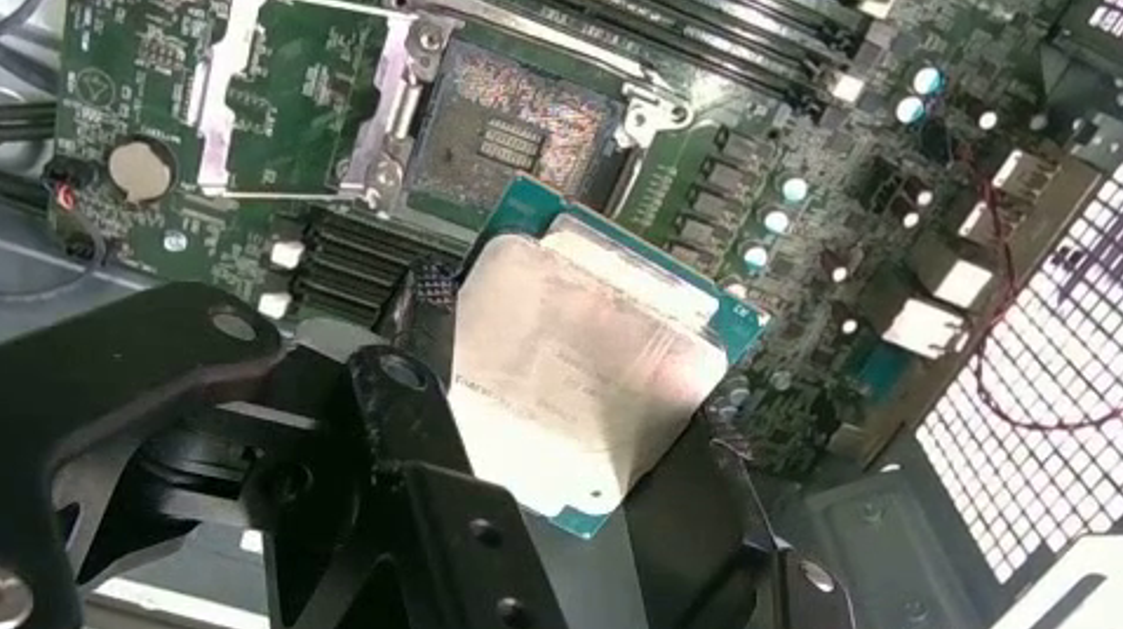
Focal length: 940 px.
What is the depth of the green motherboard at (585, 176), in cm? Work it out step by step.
Physical size: about 29.9 cm
Endpoints: (62, 176), (976, 176)
Apparent size = 976 - 62 = 914 px
Depth = focal length * physical size / apparent size = 940 * 29.9 / 914 = 30.8 cm
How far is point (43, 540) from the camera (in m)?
0.07
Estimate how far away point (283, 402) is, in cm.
10.6
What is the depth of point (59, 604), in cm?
6.3
